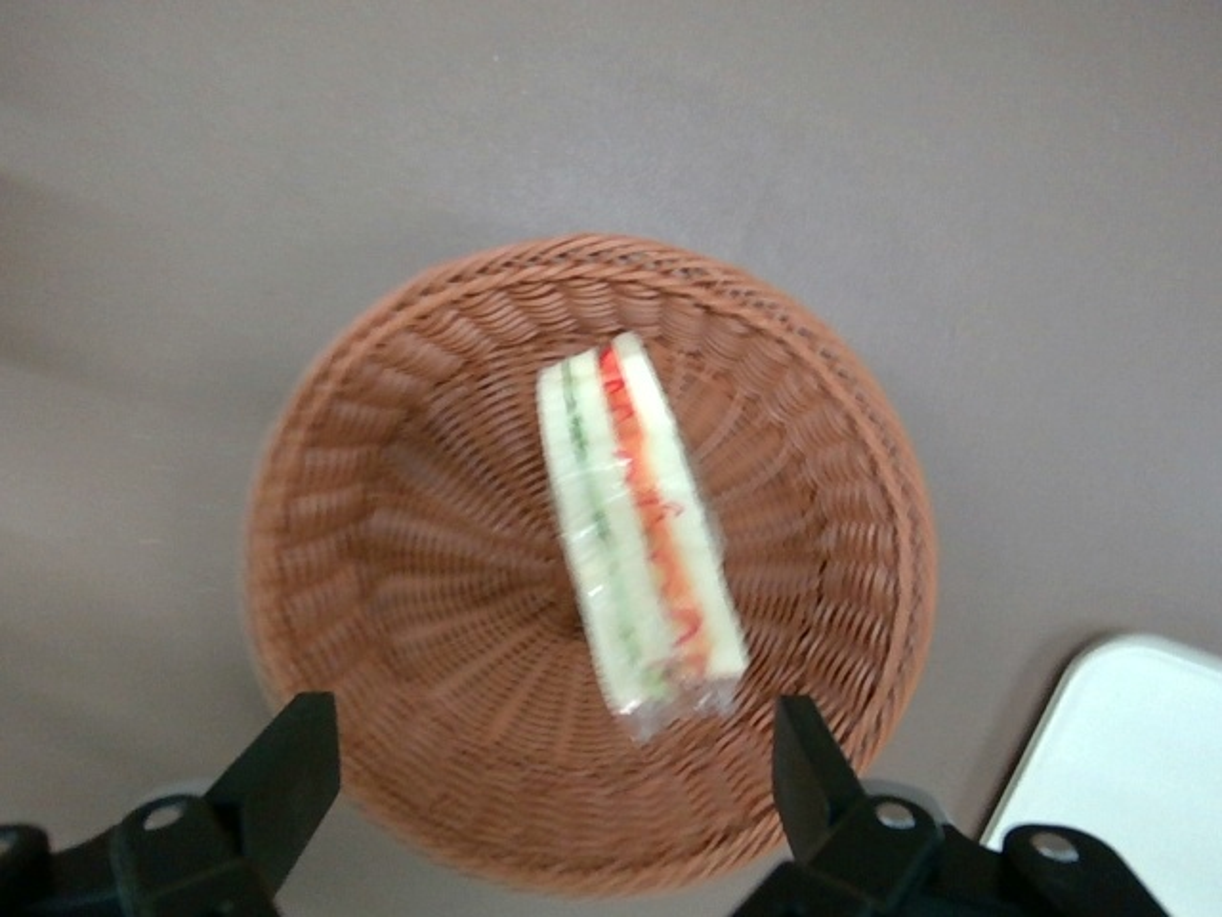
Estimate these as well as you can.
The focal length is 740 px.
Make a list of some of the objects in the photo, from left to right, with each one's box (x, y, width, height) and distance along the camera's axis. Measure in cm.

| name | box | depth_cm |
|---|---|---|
| brown wicker basket | [248, 235, 688, 659] | 35.4 |
| white tray | [983, 636, 239, 281] | 38.2 |

